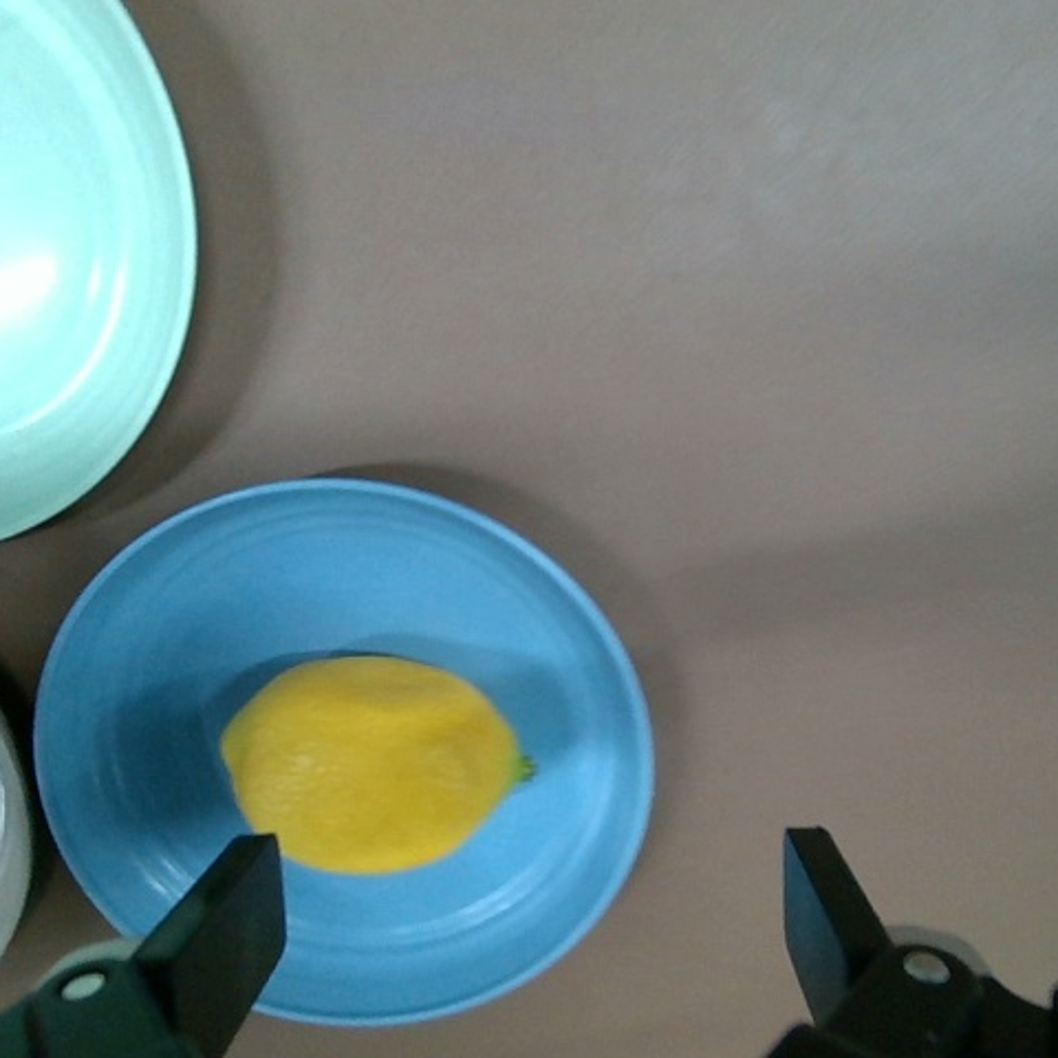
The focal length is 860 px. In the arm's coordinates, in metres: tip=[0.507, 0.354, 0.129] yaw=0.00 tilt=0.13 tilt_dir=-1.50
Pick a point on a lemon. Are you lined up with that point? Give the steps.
Lemon: at (373, 761)
Where the gripper would land: (550, 628)
Gap right in the image ≈ -0.049 m
Gap up in the image ≈ -0.021 m
Image right, in the arm's axes = (cos(yaw), sin(yaw)) = (cos(0.00), sin(0.00)) = (1.000, 0.000)
Image up, in the arm's axes = (-sin(yaw), cos(yaw)) = (0.000, 1.000)
Move = gap right · image right + gap up · image up = -0.049 · (1.000, 0.000) + (-0.021) · (0.000, 1.000) = (-0.049, -0.021) m
Target = tip + move = (0.507, 0.354) + (-0.049, -0.021) = (0.458, 0.333) m
Length of the move = √((-0.049)² + (-0.021)²) = 0.053 m
Lined up (within 0.02 m)? 0.053 ≥ 0.02, so no
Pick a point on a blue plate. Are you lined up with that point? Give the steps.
Blue plate: at (270, 578)
Where the gripper would land: (550, 628)
Gap right in the image ≈ -0.091 m
Gap up in the image ≈ 0.018 m
Image right, in the arm's axes = (cos(yaw), sin(yaw)) = (cos(0.00), sin(0.00)) = (1.000, 0.000)
Image up, in the arm's axes = (-sin(yaw), cos(yaw)) = (0.000, 1.000)
Move = gap right · image right + gap up · image up = -0.091 · (1.000, 0.000) + 0.018 · (0.000, 1.000) = (-0.091, 0.018) m
Target = tip + move = (0.507, 0.354) + (-0.091, 0.018) = (0.416, 0.372) m
Length of the move = √((-0.091)² + 0.018²) = 0.093 m
Lined up (within 0.02 m)? 0.093 ≥ 0.02, so no
